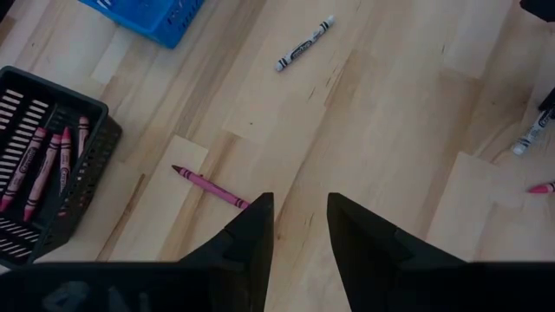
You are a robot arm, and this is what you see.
Which of these two is farther away from the gripper's fingertips: the white crayon near (296, 53) or the magenta crayon near (211, 187)? The white crayon
Would you say the black basket near (48, 224) or the pale pink crayon near (39, 183) is farther from the gripper's fingertips? The pale pink crayon
